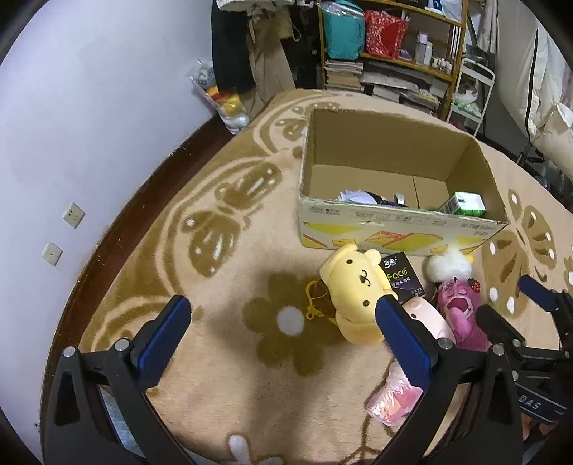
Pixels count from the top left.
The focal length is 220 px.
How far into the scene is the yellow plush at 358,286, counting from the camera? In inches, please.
approximately 7.9 in
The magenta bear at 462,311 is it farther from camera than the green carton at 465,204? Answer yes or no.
no
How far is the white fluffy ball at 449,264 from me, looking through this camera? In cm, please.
approximately 20.1 cm
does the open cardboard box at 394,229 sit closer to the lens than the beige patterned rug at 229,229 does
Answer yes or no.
yes
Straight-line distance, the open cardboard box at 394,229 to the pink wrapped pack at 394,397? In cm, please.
approximately 18.0 cm
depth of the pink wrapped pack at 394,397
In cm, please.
approximately 16.0 cm
